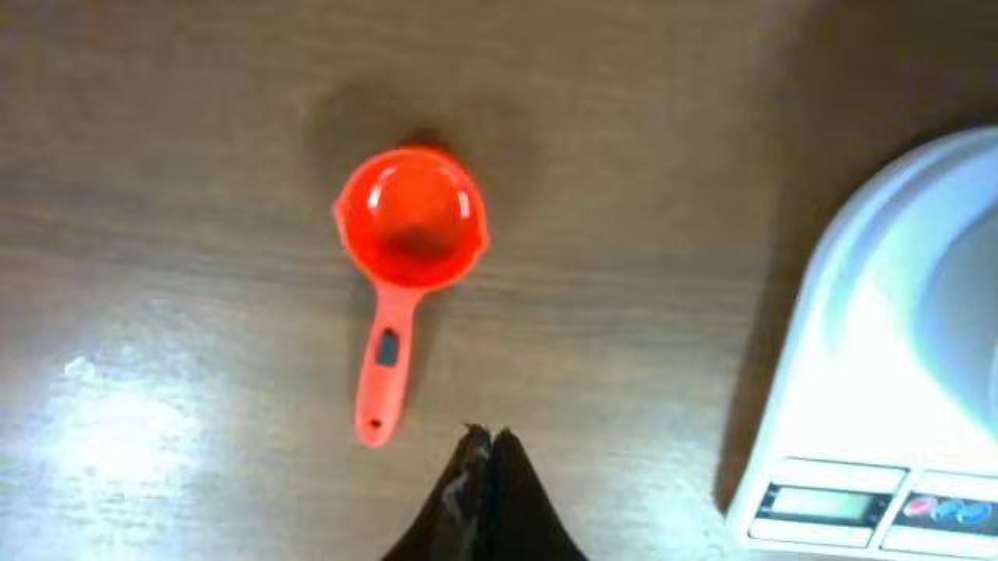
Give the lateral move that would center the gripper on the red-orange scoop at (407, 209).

Estimate: 4.0cm to the left.

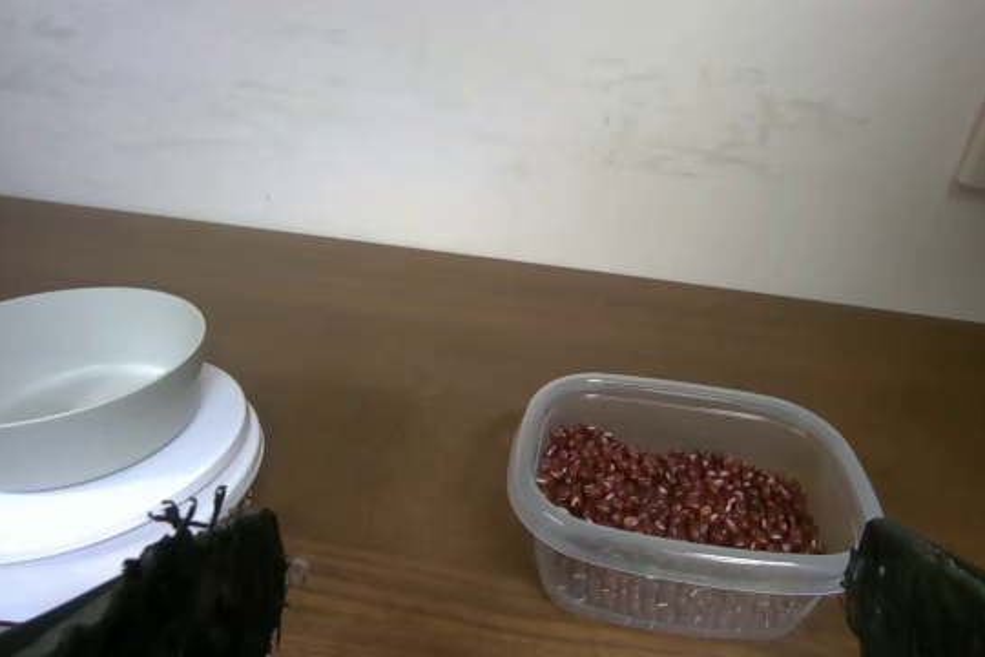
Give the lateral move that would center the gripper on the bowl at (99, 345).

Estimate: 26.2cm to the left.

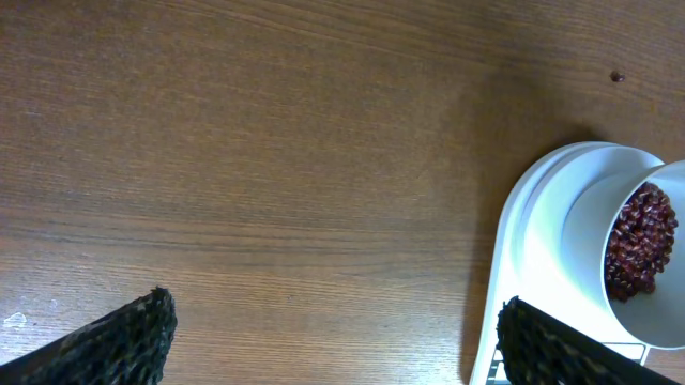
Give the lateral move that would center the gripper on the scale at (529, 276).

Estimate: 13.7cm to the right.

